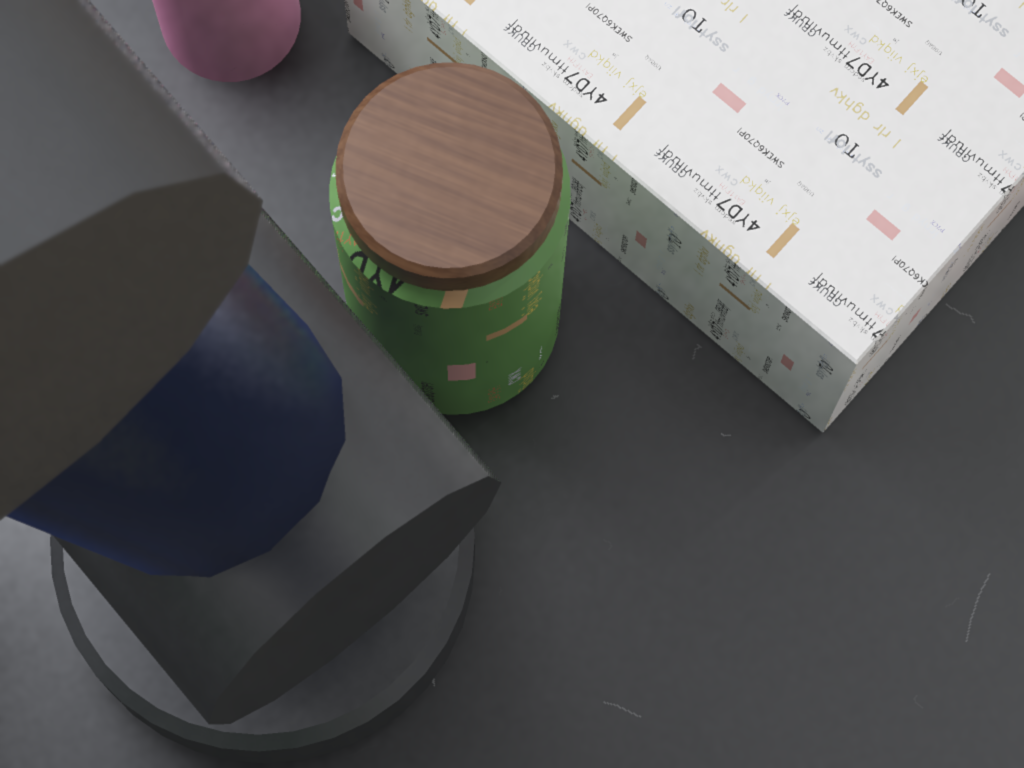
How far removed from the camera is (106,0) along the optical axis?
0.844 metres

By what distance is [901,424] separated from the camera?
813mm

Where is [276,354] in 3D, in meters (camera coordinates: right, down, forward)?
(-0.046, -0.006, 0.550)

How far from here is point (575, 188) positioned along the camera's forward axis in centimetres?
79.6

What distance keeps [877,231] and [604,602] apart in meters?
0.136

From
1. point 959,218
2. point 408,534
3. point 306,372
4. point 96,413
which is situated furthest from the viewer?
point 959,218

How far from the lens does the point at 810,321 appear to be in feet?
2.422

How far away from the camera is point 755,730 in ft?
2.593

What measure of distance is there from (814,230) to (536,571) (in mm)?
132

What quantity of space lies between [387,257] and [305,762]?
0.174 m

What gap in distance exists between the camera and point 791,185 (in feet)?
2.453

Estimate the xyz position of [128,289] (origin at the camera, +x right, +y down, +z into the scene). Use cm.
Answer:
(-5.0, -1.2, 36.2)

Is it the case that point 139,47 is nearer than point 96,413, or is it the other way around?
point 96,413

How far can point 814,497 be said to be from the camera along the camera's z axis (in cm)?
80.7

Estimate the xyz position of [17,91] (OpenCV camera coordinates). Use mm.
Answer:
(-59, -35, 336)

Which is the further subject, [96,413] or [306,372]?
[306,372]

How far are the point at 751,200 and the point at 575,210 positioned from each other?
81 millimetres

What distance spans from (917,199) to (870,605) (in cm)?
12.4

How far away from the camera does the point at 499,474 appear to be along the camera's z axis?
808 mm

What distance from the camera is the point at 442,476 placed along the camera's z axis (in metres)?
0.635

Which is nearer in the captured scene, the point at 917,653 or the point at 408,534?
the point at 408,534

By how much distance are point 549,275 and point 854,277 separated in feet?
0.275

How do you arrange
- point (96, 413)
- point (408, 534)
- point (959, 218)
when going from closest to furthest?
point (96, 413) → point (408, 534) → point (959, 218)
